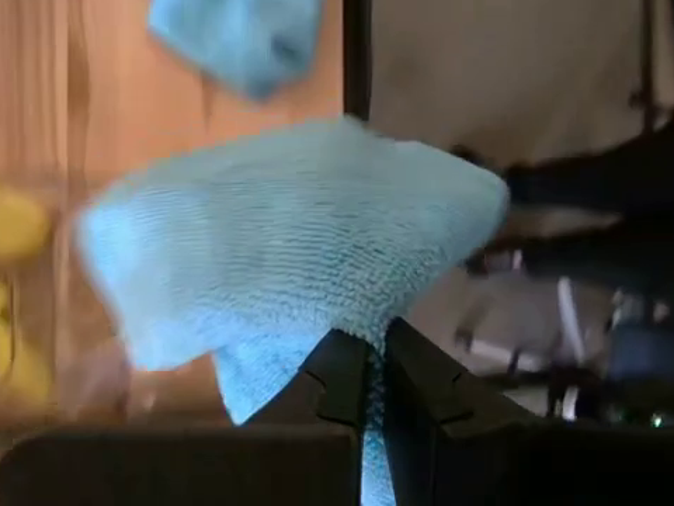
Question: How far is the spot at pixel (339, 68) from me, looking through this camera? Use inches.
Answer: 16.6

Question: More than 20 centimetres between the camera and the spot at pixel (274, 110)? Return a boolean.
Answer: True

